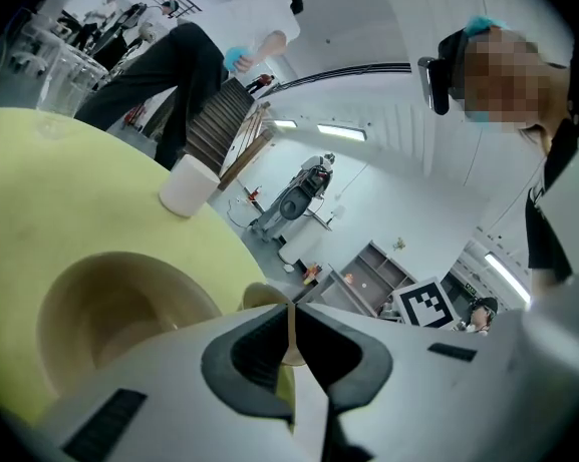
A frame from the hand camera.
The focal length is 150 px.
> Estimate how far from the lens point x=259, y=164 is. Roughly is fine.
The depth is 459 cm.
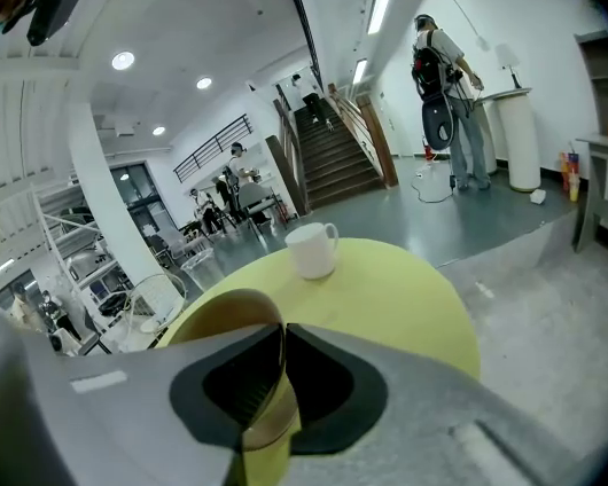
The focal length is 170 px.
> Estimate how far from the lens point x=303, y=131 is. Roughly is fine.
The depth is 419 cm.
